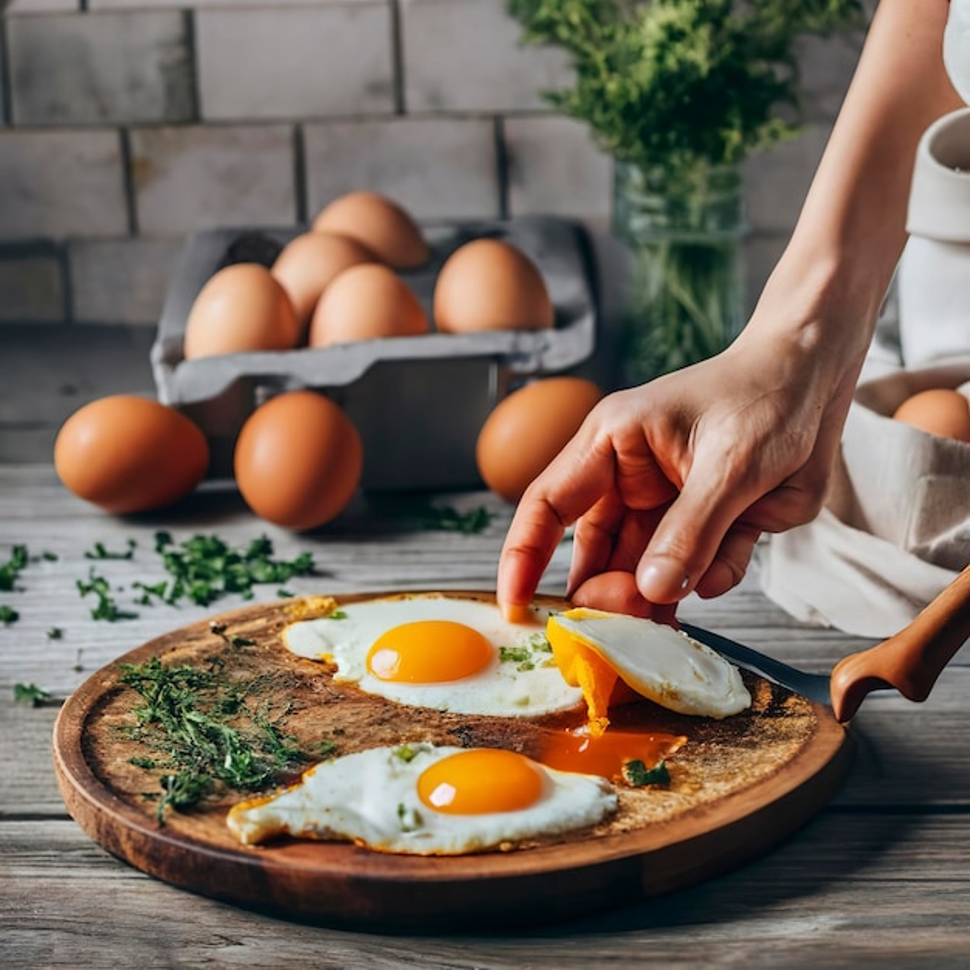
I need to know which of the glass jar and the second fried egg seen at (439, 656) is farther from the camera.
The glass jar

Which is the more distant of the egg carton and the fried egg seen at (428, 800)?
The egg carton

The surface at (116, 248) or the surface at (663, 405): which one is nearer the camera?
The surface at (663, 405)

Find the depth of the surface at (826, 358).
764mm

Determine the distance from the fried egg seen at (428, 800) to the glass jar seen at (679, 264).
470mm

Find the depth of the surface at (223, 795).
649mm

